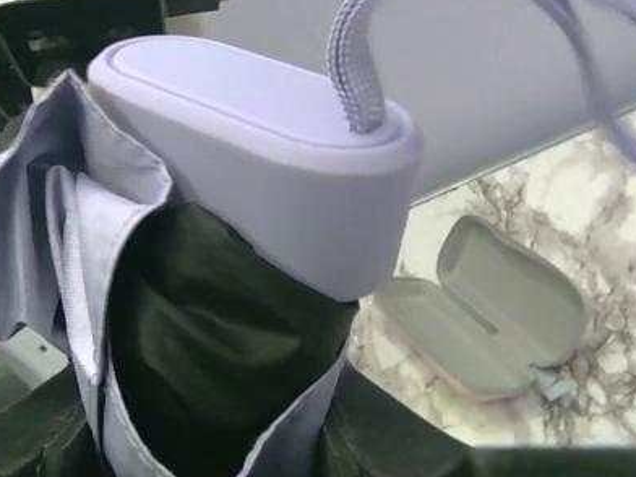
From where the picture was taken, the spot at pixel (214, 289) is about 3.5 in away.
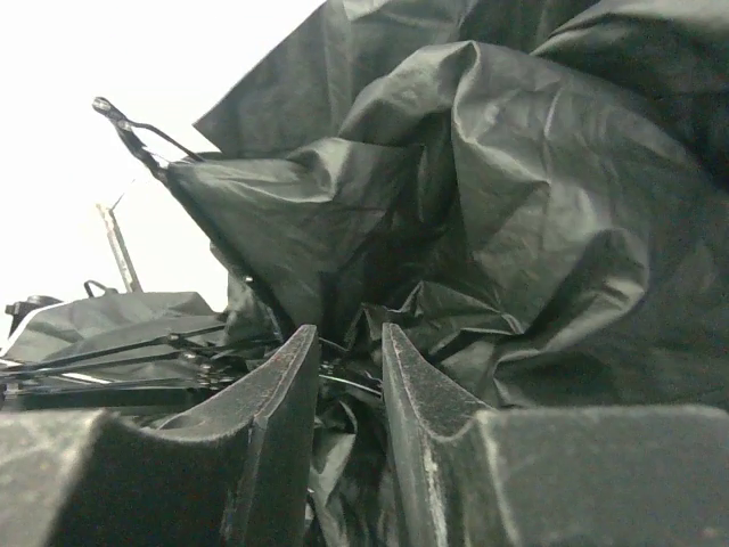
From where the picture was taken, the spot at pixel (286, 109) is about 8.5 in away.
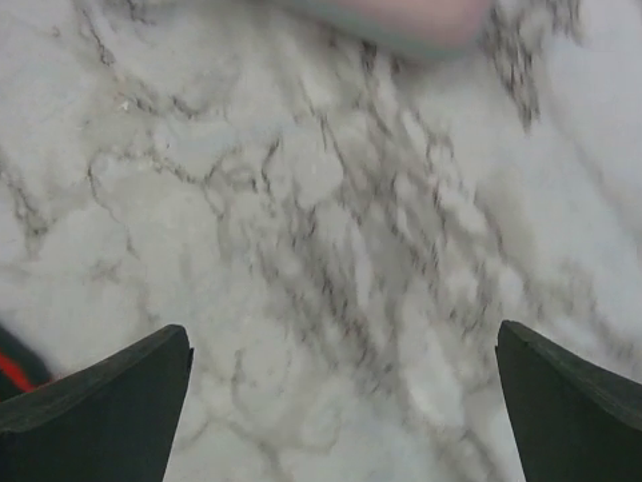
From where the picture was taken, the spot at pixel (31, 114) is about 11.3 in away.
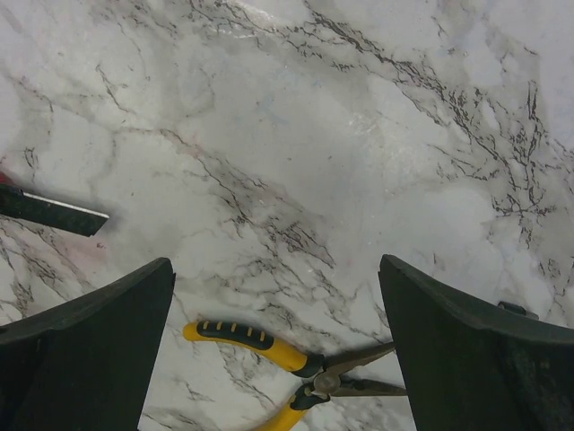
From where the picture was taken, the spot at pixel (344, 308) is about 9.4 in away.
